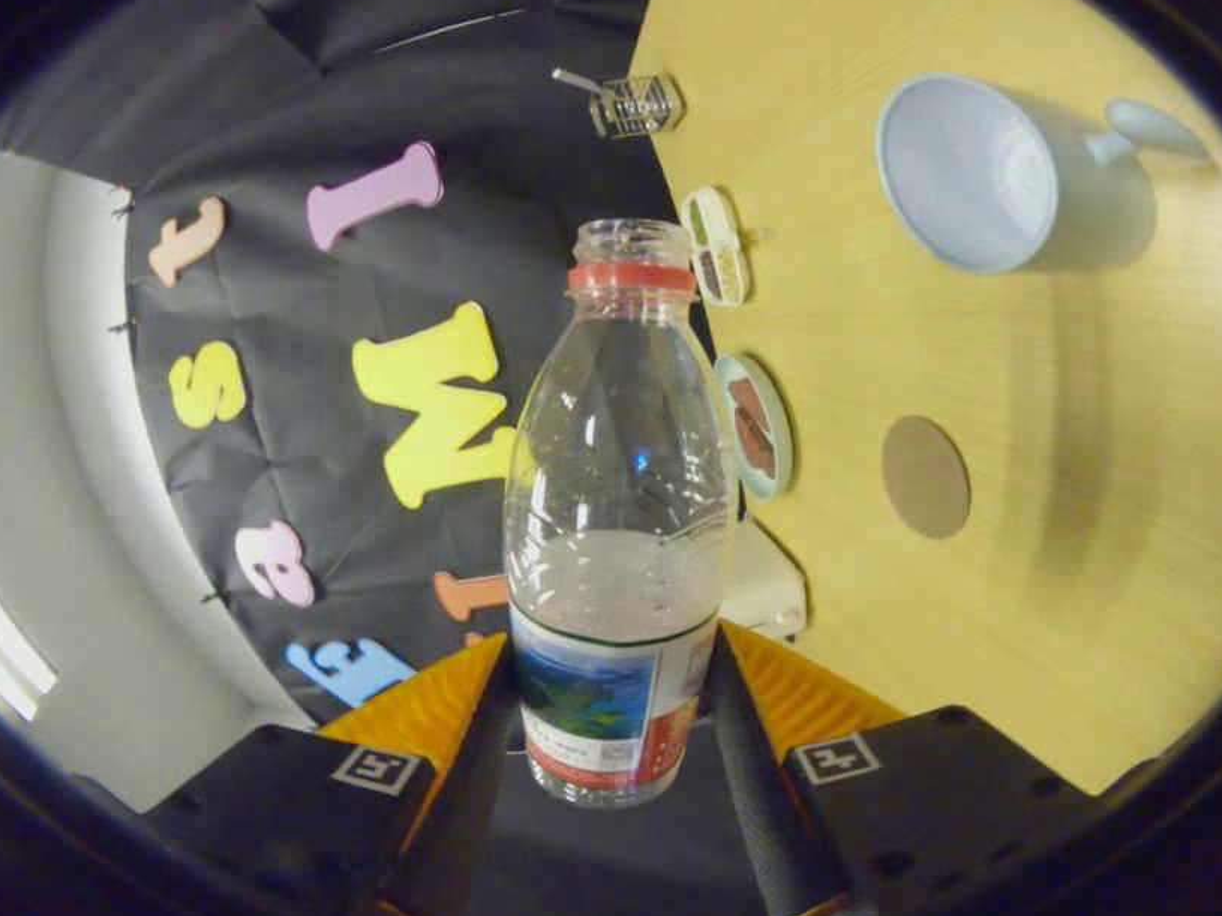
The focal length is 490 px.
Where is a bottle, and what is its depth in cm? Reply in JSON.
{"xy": [616, 508], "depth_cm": 10.4}
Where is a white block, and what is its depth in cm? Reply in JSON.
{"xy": [769, 586], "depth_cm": 57.1}
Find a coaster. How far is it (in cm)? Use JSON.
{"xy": [927, 477], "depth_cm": 33.9}
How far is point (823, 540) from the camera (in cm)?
56.3
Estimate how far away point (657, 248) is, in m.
0.11
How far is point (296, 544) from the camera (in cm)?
96.3
